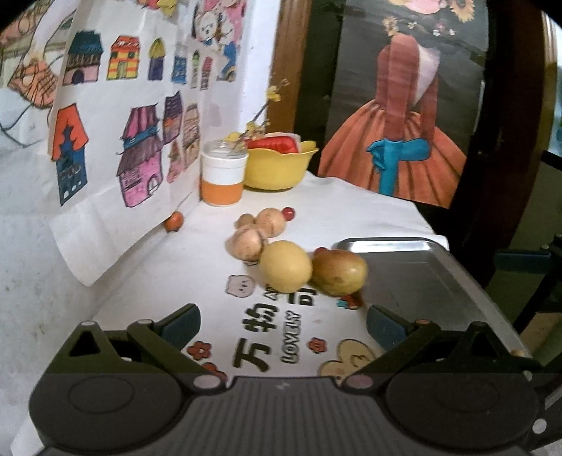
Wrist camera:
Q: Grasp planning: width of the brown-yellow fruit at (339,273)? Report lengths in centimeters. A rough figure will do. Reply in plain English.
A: The true width of the brown-yellow fruit at (339,273) is 6 centimeters.
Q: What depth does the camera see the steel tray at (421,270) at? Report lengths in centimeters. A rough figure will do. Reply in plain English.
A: The steel tray at (421,270) lies at roughly 35 centimeters from the camera.
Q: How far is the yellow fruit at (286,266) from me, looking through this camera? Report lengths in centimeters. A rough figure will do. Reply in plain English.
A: The z-distance from the camera to the yellow fruit at (286,266) is 27 centimeters.
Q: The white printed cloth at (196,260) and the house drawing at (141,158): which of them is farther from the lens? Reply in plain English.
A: Of the white printed cloth at (196,260) and the house drawing at (141,158), the more remote from the camera is the white printed cloth.
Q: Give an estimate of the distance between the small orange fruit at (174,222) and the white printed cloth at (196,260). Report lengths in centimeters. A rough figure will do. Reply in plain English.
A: The small orange fruit at (174,222) and the white printed cloth at (196,260) are 7 centimeters apart.
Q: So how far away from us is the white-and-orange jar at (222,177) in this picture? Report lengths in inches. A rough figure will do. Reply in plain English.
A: In camera coordinates, the white-and-orange jar at (222,177) has a depth of 17 inches.
